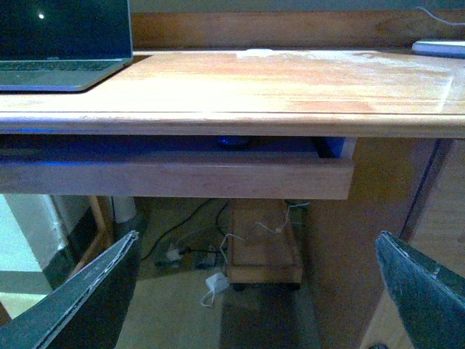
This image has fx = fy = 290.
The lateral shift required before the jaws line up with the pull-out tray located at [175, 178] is 7.8 cm to the left.
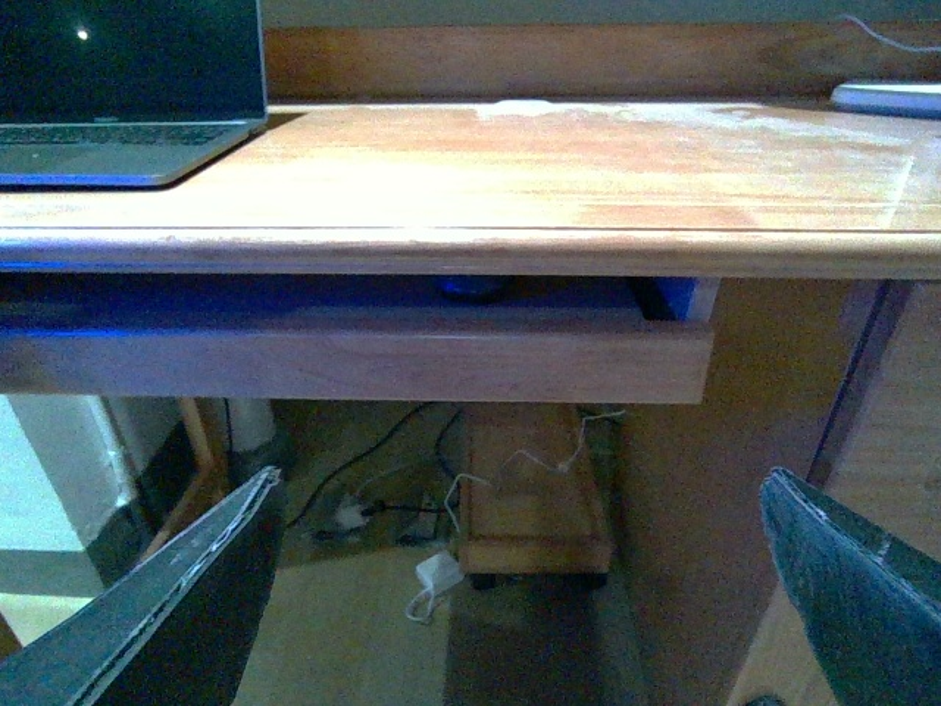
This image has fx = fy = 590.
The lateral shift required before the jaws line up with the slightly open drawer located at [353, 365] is 8.0 cm to the left.
